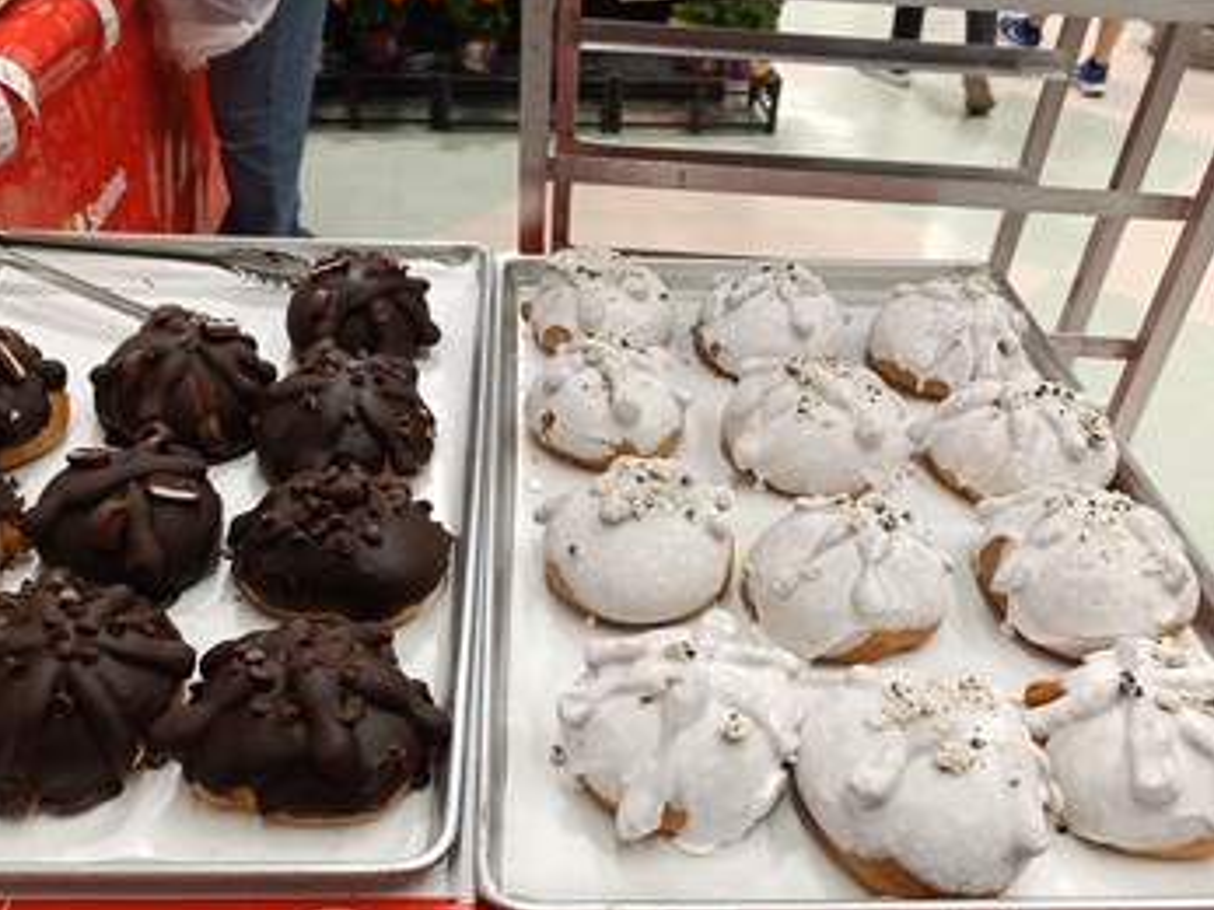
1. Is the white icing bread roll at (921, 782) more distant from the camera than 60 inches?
no
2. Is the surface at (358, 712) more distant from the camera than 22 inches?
yes
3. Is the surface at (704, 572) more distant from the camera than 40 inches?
no
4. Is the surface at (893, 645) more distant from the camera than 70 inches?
no
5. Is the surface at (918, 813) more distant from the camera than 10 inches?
yes
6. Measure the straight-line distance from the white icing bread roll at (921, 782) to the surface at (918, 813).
0.6 inches
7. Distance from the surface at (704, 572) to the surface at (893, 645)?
3.9 inches
